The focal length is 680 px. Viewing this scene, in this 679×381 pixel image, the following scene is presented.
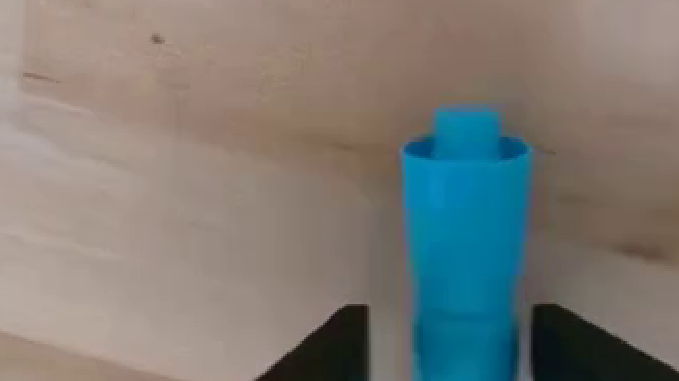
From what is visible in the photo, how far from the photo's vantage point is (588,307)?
117mm

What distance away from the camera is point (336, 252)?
0.122m

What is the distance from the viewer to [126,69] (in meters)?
0.118

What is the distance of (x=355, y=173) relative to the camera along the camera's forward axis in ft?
0.383

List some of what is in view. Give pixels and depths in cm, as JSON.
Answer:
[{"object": "blue marker", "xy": [461, 292], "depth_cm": 9.8}]

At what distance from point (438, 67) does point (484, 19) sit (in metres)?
0.010

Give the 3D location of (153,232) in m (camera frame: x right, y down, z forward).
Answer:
(-0.034, 0.008, 0.126)

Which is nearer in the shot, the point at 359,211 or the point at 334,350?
the point at 334,350

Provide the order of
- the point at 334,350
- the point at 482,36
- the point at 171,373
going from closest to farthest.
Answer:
the point at 334,350, the point at 482,36, the point at 171,373

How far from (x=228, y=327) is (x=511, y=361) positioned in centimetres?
5.5

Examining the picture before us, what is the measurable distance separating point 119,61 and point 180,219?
0.029 meters

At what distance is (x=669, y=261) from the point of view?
0.113 meters

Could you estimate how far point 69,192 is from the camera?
12.6 centimetres

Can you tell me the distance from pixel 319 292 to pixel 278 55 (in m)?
0.043

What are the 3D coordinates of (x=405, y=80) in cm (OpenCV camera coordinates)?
(1.1, -1.8, 11.1)

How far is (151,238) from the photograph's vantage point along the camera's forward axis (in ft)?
0.414

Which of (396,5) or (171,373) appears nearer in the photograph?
(396,5)

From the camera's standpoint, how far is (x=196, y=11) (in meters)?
0.113
